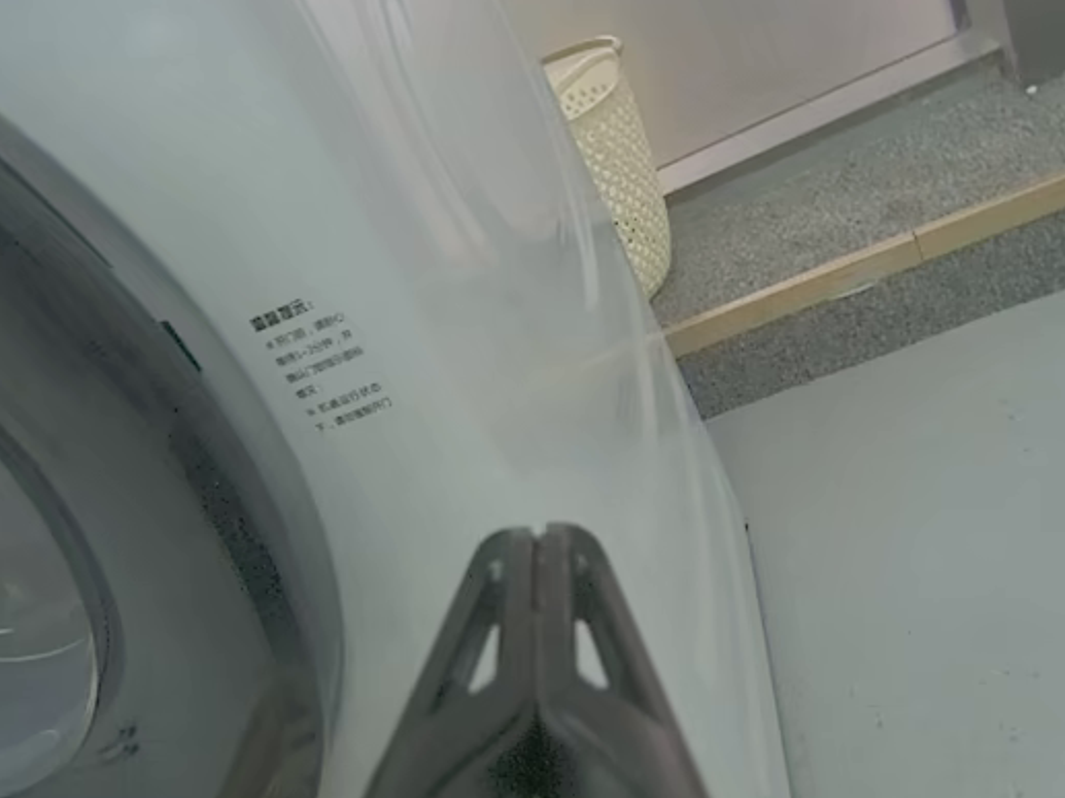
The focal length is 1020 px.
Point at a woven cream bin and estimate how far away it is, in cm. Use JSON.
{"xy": [588, 79], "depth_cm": 94.9}
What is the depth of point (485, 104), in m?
0.44
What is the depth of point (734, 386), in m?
1.01
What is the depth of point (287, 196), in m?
0.31
